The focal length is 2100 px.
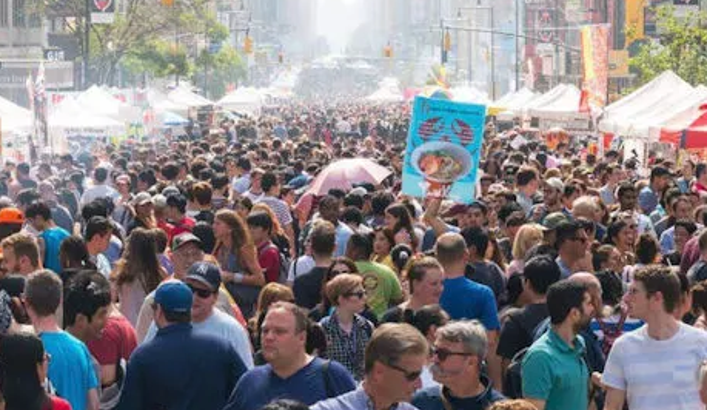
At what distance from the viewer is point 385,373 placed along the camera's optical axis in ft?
22.1

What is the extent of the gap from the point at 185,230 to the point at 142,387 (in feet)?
25.3

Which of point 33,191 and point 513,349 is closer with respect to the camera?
point 513,349

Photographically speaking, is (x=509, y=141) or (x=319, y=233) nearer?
(x=319, y=233)

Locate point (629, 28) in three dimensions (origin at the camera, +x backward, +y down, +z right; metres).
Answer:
(-69.73, -5.85, 9.15)

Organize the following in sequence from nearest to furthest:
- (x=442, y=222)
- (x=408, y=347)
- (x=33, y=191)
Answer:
(x=408, y=347)
(x=442, y=222)
(x=33, y=191)

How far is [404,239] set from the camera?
1478 centimetres

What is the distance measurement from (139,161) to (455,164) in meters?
18.3

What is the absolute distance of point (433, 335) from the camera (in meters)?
9.22

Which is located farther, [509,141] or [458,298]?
[509,141]

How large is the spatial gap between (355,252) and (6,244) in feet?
6.81

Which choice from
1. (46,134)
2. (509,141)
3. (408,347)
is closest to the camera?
(408,347)

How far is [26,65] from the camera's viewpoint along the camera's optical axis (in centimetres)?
7359

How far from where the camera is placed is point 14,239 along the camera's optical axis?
459 inches

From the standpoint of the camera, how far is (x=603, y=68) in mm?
45362

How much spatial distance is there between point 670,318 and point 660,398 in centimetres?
34

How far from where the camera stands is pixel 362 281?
1153 centimetres

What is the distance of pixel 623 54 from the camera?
66780 mm

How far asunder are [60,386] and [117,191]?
15.0 metres

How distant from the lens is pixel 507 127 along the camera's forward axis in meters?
78.5

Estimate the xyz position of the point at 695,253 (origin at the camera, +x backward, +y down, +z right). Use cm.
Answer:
(-1462, 34, 238)

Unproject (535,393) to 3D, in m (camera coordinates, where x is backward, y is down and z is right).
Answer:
(-8.71, 0.78, 0.76)

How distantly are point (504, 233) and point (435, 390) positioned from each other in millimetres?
8754
